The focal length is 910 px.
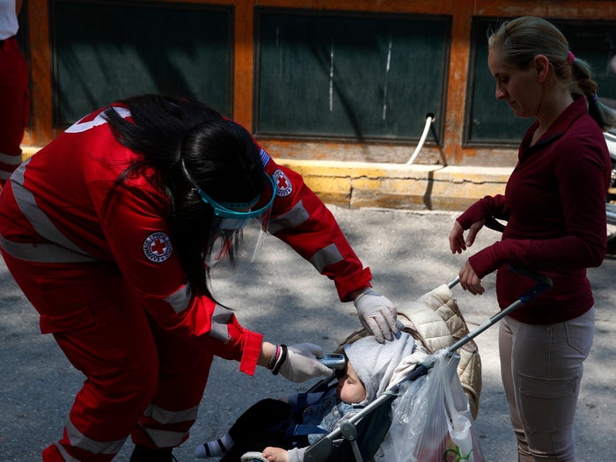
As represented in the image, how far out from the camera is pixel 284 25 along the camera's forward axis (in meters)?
6.67

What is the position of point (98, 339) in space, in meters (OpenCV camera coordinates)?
(-0.65, 0.34, 2.83)

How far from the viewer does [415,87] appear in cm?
678

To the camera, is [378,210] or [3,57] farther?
[378,210]

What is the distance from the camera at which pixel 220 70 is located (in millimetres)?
6794

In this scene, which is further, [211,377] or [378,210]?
[378,210]

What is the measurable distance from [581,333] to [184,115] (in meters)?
1.33

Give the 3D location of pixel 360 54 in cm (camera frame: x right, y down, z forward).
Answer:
(38, -130, 670)

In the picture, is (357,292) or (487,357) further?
(487,357)

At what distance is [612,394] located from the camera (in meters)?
4.10

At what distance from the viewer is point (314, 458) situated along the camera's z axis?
2639 mm

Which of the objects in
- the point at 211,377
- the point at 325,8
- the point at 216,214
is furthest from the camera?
the point at 325,8

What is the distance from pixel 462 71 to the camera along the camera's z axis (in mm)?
6720

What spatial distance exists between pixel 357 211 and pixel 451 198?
69 cm

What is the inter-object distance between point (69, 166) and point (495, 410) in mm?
2192

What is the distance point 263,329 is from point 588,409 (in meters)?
1.67

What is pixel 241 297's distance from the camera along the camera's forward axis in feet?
17.1

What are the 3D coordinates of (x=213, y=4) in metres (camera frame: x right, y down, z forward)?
(-0.69, -1.65, 6.64)

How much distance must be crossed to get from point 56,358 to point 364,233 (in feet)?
8.50

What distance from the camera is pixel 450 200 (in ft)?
21.9

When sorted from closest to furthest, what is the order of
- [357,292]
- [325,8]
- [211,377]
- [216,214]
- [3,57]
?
[216,214], [357,292], [211,377], [3,57], [325,8]

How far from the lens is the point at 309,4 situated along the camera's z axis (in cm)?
659

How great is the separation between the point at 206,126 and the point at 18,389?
6.64 ft
